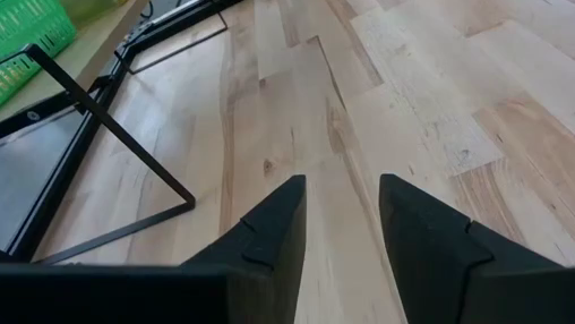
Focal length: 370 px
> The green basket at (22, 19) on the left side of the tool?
yes
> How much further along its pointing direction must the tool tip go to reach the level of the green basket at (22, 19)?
~18.0 centimetres
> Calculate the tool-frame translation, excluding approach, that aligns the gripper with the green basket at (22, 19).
22.4 centimetres left / 3.6 centimetres up
